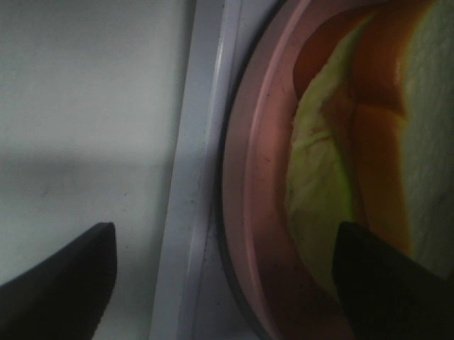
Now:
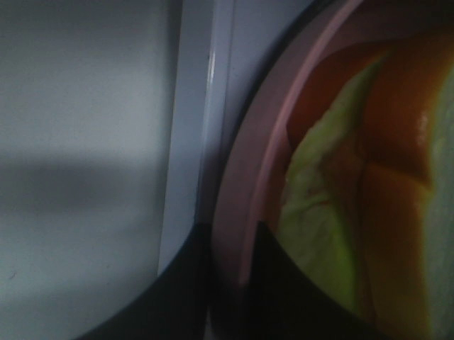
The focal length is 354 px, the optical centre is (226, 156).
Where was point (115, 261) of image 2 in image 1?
[138, 191]
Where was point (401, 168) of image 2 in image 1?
[379, 102]
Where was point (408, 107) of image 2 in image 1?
[387, 52]
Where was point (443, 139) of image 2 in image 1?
[413, 78]
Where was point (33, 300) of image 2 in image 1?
[71, 215]
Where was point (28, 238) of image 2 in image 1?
[69, 161]
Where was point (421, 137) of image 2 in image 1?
[395, 75]
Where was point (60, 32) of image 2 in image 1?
out of view
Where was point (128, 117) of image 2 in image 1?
[154, 67]
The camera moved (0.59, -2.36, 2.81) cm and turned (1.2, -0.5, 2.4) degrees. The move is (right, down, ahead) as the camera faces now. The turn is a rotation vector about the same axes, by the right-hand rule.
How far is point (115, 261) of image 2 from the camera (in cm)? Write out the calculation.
Same point in image 1: (138, 191)
Lens distortion: small
Corrected for the turn = (138, 191) rotated by (-1.2, 0.5, -2.4) degrees = (143, 202)
Parallax in y = 202 - 261 = -59 px
Pixels from centre = 202 - 156 = 46 px
Depth = (focal length · move down - pixels from centre · move ahead) / parallax = (354 · (-2.36) - 46 · 2.81) / (-59) = (-835.44 - 129.26) / (-59) = -964.7 / (-59) = 16.4 cm
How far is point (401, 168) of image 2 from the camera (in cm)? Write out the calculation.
Same point in image 1: (379, 102)
Lens distortion: small
Corrected for the turn = (379, 102) rotated by (-1.2, 0.5, -2.4) degrees = (380, 103)
Parallax in y = 103 - 168 = -65 px
Pixels from centre = 103 - 156 = -53 px
Depth = (focal length · move down - pixels from centre · move ahead) / parallax = (354 · (-2.36) - (-53) · 2.81) / (-65) = (-835.44 - (-148.93)) / (-65) = -686.51 / (-65) = 10.6 cm
